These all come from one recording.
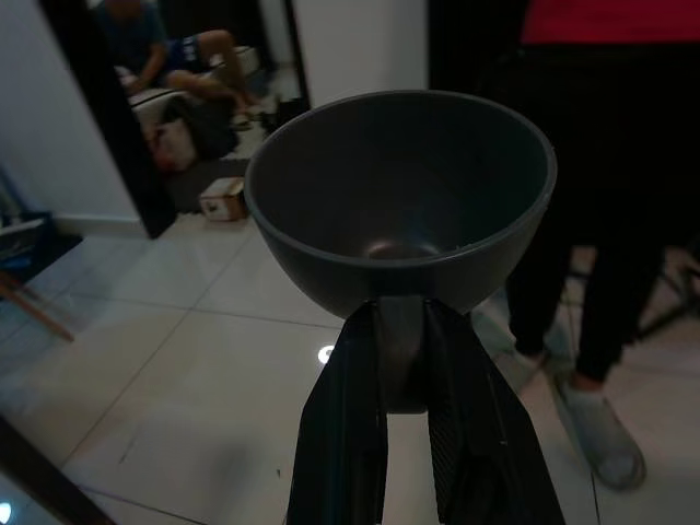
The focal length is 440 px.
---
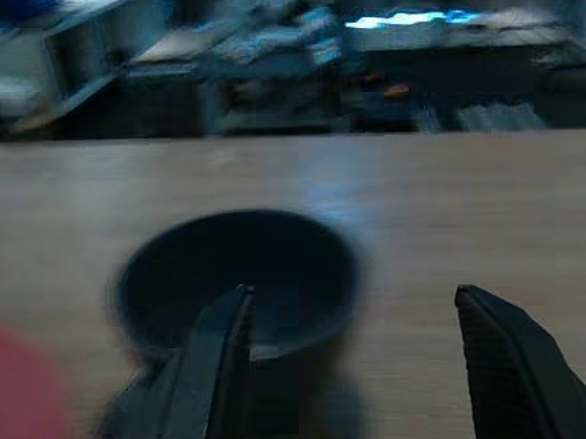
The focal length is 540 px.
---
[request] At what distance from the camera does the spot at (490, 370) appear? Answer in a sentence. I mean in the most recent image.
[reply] Measured from the camera, the spot at (490, 370) is 3.5 inches away.
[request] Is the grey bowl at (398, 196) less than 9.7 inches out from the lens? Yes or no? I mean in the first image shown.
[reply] yes
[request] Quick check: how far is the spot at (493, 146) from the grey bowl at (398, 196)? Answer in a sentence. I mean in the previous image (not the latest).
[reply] The grey bowl at (398, 196) lies at a distance from the spot at (493, 146) of about 1.7 inches.
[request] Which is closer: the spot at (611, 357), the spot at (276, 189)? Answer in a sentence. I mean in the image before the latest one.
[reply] Comparing the spot at (611, 357) with the spot at (276, 189), the nearer to the camera is the spot at (276, 189).
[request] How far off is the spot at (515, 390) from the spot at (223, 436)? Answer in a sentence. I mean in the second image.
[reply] The direct distance between the spot at (223, 436) and the spot at (515, 390) works out to 1.7 inches.
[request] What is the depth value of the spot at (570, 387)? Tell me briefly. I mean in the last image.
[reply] The depth at the spot at (570, 387) is 3.0 inches.
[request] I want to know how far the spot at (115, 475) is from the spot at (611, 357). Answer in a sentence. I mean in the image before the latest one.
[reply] Going straight from the spot at (115, 475) to the spot at (611, 357) covers 40.9 inches.
